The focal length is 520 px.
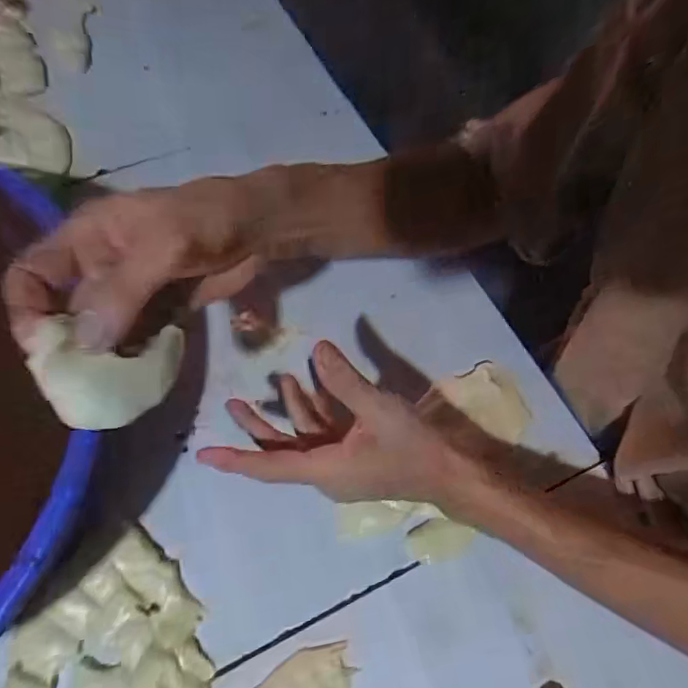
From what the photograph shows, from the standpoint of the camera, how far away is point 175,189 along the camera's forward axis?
0.252m

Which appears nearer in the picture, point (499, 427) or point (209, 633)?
point (209, 633)

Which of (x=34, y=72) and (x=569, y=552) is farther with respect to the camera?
(x=34, y=72)

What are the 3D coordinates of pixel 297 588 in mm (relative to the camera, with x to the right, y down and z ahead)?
(-36, 189, 404)

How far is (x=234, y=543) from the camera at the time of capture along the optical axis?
0.418 metres

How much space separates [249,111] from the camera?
0.743 meters

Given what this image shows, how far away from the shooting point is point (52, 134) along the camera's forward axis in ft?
1.955

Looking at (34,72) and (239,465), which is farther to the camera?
(34,72)

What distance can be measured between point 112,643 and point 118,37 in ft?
2.187

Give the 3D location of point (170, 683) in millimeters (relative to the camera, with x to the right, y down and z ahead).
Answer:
(-118, 232, 357)

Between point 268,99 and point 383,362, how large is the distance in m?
0.472

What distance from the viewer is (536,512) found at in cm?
31.7

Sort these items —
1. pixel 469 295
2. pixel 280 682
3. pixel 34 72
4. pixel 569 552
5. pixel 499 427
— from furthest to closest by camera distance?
pixel 34 72, pixel 469 295, pixel 499 427, pixel 280 682, pixel 569 552

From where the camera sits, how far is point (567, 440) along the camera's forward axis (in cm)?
45.3

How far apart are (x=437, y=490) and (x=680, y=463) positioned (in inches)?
6.36

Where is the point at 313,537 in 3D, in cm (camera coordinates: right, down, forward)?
(-2.4, 15.6, 42.2)

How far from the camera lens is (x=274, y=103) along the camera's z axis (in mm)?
745

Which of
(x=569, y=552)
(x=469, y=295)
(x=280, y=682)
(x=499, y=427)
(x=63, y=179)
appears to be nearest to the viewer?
(x=569, y=552)

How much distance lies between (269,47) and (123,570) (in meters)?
0.658

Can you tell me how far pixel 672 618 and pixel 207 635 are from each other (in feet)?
1.011

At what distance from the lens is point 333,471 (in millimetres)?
316

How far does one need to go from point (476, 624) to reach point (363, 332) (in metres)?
0.259

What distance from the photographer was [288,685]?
14.50 inches
